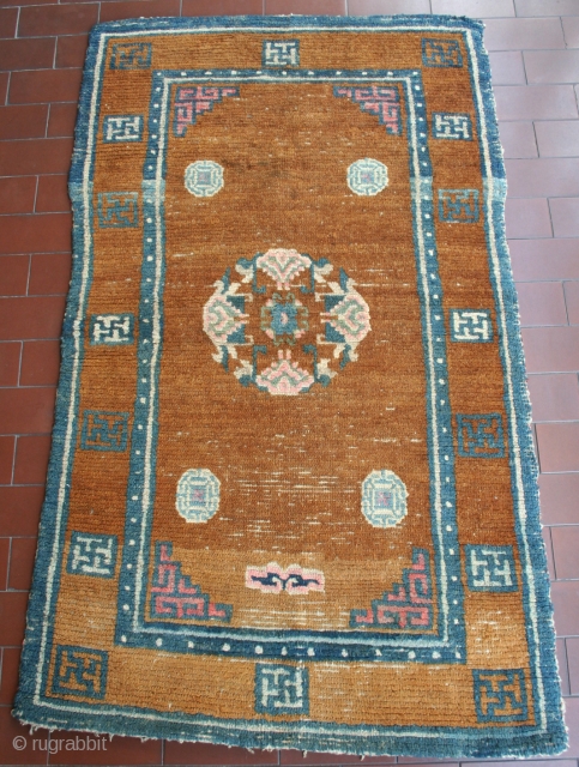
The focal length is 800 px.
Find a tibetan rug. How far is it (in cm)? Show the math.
Pixel: (291, 400)
Edges: (273, 17), (303, 748)
Size in pixels = √((303 - 273)² + (748 - 17)²) = 732 px
True size ≈ 132.0 cm
Distance from the camera = focal length · true size / size in pixels = 800 · 132.0 / 732 = 144.3 cm
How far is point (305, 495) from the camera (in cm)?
140.0
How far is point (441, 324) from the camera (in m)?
1.469
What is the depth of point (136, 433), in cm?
143.1
